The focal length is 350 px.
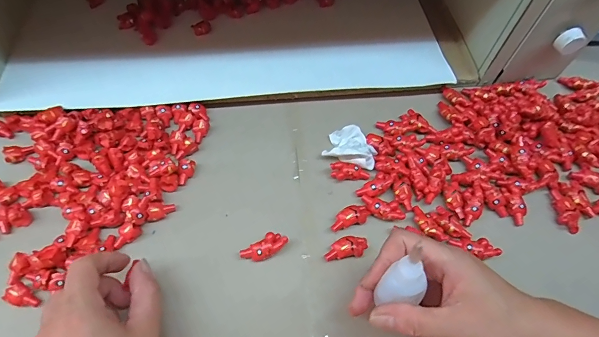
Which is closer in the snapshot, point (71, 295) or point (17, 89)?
point (71, 295)

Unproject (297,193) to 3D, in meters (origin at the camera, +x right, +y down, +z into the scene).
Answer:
(-0.002, 0.025, 0.353)

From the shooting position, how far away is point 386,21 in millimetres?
481

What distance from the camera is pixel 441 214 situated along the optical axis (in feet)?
1.10

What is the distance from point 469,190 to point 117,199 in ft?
1.11

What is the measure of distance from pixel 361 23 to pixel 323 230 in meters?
0.31

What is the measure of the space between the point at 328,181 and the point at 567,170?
0.26 meters

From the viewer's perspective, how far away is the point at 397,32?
0.47m

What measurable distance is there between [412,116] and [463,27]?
0.16 m

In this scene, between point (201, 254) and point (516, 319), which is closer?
point (516, 319)

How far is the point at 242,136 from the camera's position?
386 mm

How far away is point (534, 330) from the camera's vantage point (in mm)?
234

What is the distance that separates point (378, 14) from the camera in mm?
487

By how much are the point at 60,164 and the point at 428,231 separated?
1.204 ft

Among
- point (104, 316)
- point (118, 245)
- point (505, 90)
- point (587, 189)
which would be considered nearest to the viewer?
point (104, 316)

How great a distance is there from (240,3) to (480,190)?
14.74 inches

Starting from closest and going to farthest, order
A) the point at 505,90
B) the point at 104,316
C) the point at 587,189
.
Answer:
the point at 104,316 → the point at 587,189 → the point at 505,90

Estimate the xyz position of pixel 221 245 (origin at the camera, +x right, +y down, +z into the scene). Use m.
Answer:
(-0.072, 0.071, 0.329)

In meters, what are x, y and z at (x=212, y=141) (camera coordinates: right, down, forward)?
(-0.094, -0.029, 0.382)

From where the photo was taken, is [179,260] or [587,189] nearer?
[179,260]

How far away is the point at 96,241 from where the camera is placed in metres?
0.32

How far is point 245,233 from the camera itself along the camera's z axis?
1.097 ft

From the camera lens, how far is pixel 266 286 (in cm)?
31.3
